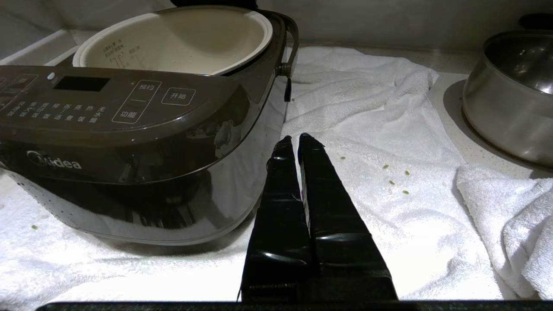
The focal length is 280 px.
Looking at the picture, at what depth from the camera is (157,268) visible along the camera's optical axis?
0.32 meters

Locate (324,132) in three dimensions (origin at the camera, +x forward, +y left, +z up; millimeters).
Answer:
(468, -77, 42)

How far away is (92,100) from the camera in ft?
0.59

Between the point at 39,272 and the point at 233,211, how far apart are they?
249 millimetres

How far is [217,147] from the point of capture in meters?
0.18

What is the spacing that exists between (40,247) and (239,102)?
331mm

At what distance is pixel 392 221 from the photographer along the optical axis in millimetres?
353

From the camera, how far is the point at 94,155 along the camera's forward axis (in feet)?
0.54

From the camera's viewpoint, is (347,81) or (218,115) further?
(347,81)

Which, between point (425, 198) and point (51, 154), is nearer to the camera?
point (51, 154)

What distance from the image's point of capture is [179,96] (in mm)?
173

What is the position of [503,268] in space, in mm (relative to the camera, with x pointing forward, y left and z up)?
(306, -247, -121)

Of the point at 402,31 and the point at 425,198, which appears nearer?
the point at 425,198

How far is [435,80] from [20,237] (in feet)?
2.32

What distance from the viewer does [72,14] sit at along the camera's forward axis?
28.83 inches

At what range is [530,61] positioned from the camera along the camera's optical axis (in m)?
0.47

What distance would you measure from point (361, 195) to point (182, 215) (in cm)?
24.6
